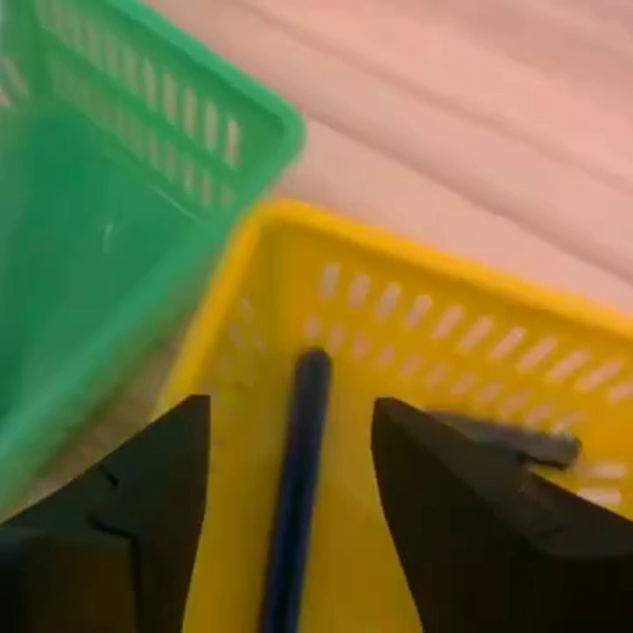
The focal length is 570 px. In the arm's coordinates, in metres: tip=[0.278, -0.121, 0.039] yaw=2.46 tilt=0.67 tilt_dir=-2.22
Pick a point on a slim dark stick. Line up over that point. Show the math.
Slim dark stick: at (298, 475)
Spot straight below the gripper: (294, 436)
Error right in the image ≈ 0.000 m
Error up in the image ≈ -0.010 m
Image right, in the arm's axes = (cos(yaw), sin(yaw)) = (cos(2.46), sin(2.46)) = (-0.777, 0.630)
Image up, in the arm's axes = (-sin(yaw), cos(yaw)) = (-0.630, -0.777)
Move = error right * image right + error up * image up = 0.000 * (-0.777, 0.630) + (-0.010) * (-0.630, -0.777) = (0.006, 0.008) m
New position = tip + move = (0.278, -0.121) + (0.006, 0.008) = (0.284, -0.113) m
Distance to move = sqrt(0.006^2 + 0.008^2) = 0.010 m
Already lined up (within 0.02 m)? 0.010 < 0.02, so yes
